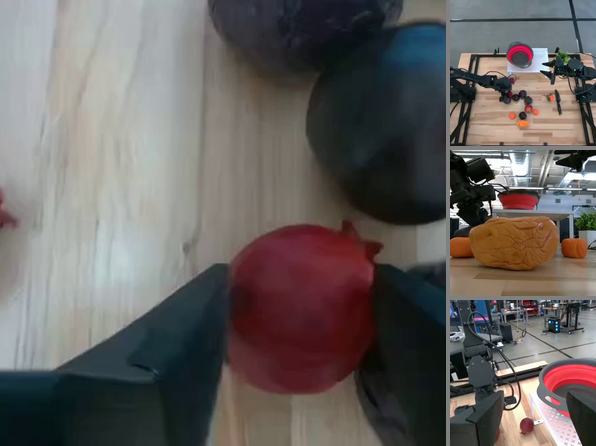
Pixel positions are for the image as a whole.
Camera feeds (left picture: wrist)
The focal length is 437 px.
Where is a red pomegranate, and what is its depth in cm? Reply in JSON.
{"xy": [297, 307], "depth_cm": 10.6}
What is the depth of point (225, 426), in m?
0.130
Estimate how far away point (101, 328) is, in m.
0.132
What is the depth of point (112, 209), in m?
0.139
